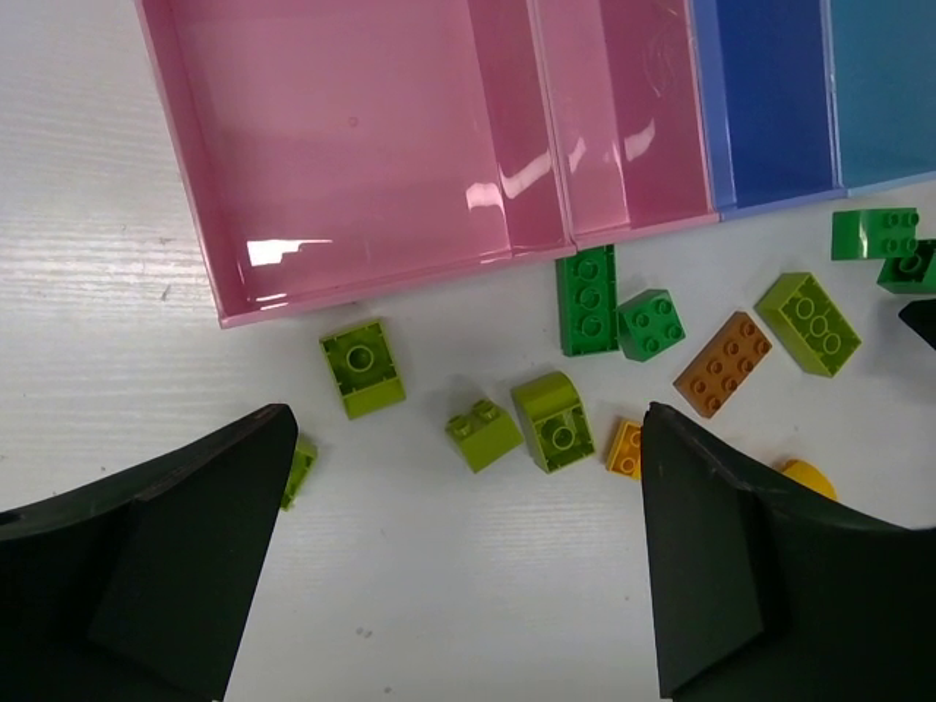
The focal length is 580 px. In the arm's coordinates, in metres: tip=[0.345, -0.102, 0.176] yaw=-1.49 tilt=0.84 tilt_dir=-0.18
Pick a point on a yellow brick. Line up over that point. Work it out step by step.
Yellow brick: at (625, 449)
Spot straight below the gripper: (376, 366)
Gap right in the picture: about 0.146 m
Gap up in the picture: about -0.052 m
Picture right, in the arm's axes = (cos(yaw), sin(yaw)) = (cos(-1.49), sin(-1.49)) = (0.081, -0.997)
Picture up, in the arm's axes = (-sin(yaw), cos(yaw)) = (0.997, 0.081)
Move = gap right * picture right + gap up * picture up = 0.146 * (0.081, -0.997) + (-0.052) * (0.997, 0.081) = (-0.040, -0.150) m
New position = tip + move = (0.345, -0.102) + (-0.040, -0.150) = (0.305, -0.252) m
Length of the move = sqrt((-0.040)^2 + (-0.150)^2) = 0.155 m
Lined up before the move (within 0.02 m)? 0.155 >= 0.02, so no
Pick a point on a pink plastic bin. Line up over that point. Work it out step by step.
Pink plastic bin: at (369, 145)
Spot straight below the gripper: (376, 366)
Gap right in the picture: about -0.002 m
Gap up in the picture: about 0.112 m
Picture right, in the arm's axes = (cos(yaw), sin(yaw)) = (cos(-1.49), sin(-1.49)) = (0.081, -0.997)
Picture up, in the arm's axes = (-sin(yaw), cos(yaw)) = (0.997, 0.081)
Move = gap right * picture right + gap up * picture up = -0.002 * (0.081, -0.997) + 0.112 * (0.997, 0.081) = (0.112, 0.011) m
New position = tip + move = (0.345, -0.102) + (0.112, 0.011) = (0.457, -0.091) m
Length of the move = sqrt(0.112^2 + 0.011^2) = 0.113 m
Lined up before the move (within 0.02 m)? 0.113 >= 0.02, so no
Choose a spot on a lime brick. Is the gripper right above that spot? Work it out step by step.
Lime brick: at (805, 318)
Spot straight below the gripper: (376, 366)
Gap right in the picture: about 0.261 m
Gap up in the picture: about 0.027 m
Picture right, in the arm's axes = (cos(yaw), sin(yaw)) = (cos(-1.49), sin(-1.49)) = (0.081, -0.997)
Picture up, in the arm's axes = (-sin(yaw), cos(yaw)) = (0.997, 0.081)
Move = gap right * picture right + gap up * picture up = 0.261 * (0.081, -0.997) + 0.027 * (0.997, 0.081) = (0.048, -0.258) m
New position = tip + move = (0.345, -0.102) + (0.048, -0.258) = (0.393, -0.360) m
Length of the move = sqrt(0.048^2 + (-0.258)^2) = 0.262 m
Lined up (within 0.02 m)? 0.262 >= 0.02, so no
